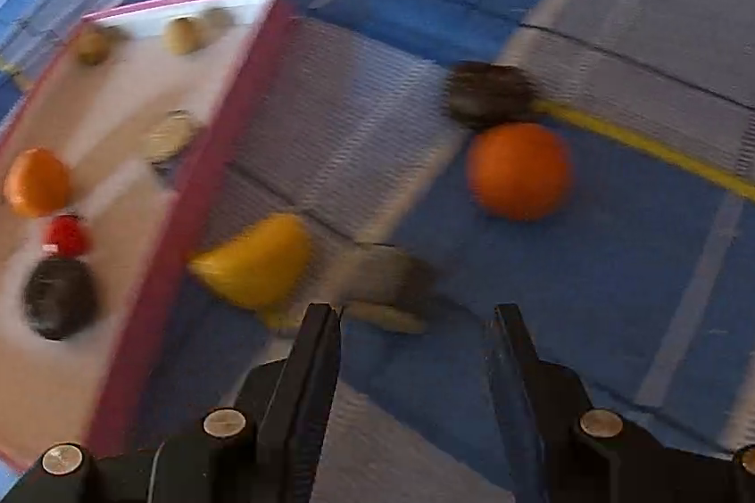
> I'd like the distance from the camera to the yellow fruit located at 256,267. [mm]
217
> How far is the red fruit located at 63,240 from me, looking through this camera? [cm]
24.7
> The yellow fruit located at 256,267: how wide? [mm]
47
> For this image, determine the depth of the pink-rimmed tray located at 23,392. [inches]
8.6
